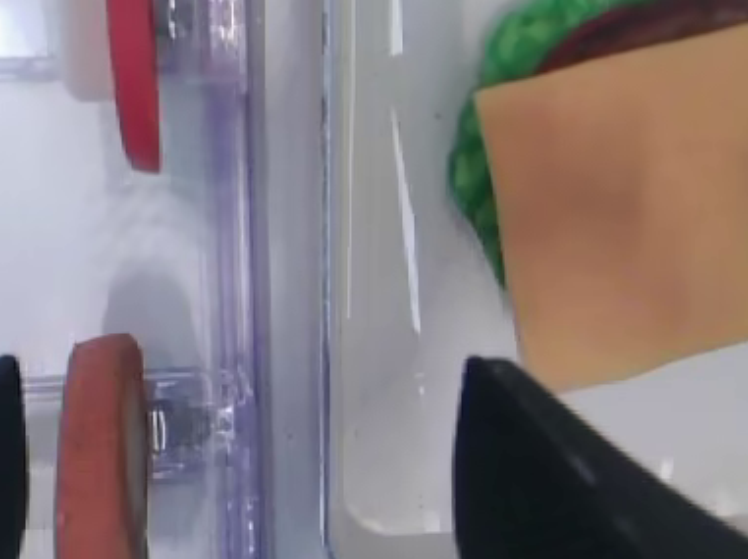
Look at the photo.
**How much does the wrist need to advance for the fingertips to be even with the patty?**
About 5.6 inches.

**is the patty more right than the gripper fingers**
Yes.

